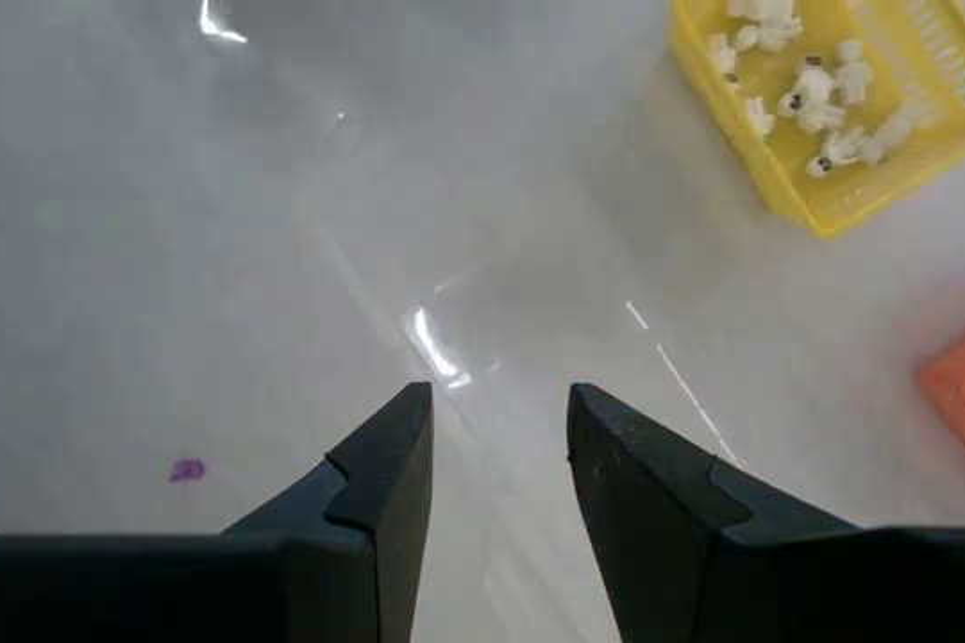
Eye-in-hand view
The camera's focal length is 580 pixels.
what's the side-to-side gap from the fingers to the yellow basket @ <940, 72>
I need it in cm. Right by 23.7 centimetres.
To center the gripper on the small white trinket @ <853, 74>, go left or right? Right.
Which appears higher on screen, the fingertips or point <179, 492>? The fingertips.
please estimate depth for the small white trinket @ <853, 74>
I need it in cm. Approximately 32.0 centimetres.
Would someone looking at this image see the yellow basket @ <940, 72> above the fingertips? Yes.
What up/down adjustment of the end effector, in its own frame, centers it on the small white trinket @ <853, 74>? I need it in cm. Up by 7.2 centimetres.
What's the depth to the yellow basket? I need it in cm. Approximately 29.8 centimetres.
